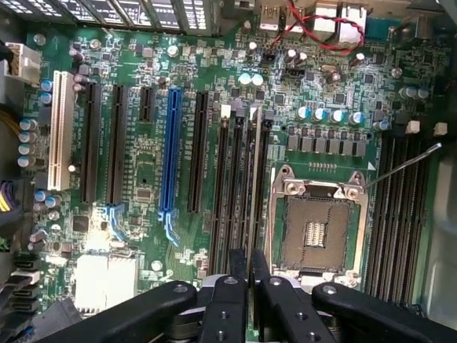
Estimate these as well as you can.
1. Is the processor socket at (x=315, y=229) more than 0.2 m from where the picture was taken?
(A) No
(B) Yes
B
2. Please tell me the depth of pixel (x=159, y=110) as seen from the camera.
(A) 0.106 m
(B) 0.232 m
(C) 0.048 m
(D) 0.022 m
B
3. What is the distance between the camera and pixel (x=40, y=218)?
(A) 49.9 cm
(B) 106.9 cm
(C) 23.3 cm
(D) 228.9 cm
C
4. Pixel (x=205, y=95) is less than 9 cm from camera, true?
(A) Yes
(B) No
B
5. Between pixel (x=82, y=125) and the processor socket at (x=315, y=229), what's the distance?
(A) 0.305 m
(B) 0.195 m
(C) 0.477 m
B
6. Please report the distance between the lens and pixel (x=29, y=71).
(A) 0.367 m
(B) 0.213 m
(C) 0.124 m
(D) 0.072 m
B
